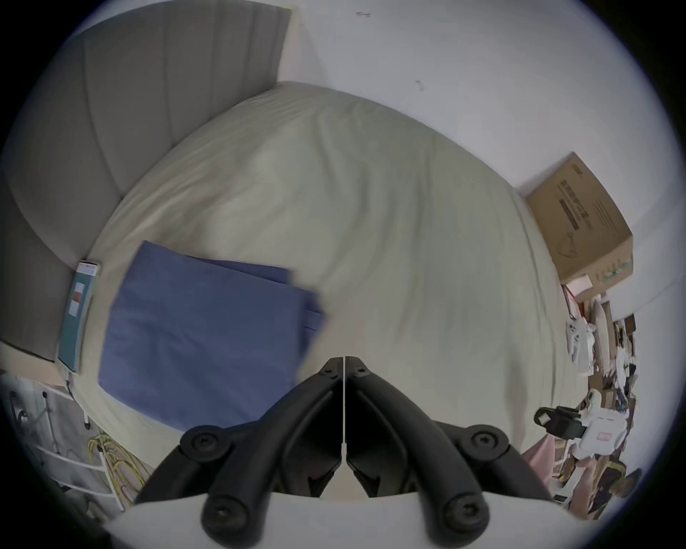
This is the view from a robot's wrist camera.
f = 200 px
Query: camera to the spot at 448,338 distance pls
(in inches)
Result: 10.5 in from the camera.
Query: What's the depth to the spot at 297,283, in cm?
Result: Somewhere near 23.7 cm.
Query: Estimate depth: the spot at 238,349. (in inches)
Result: Estimated at 7.2 in.
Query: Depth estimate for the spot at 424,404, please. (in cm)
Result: The depth is 21.4 cm.
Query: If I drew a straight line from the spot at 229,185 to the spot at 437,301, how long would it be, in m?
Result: Close to 0.370 m.
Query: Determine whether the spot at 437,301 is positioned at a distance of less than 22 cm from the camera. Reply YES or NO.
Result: NO
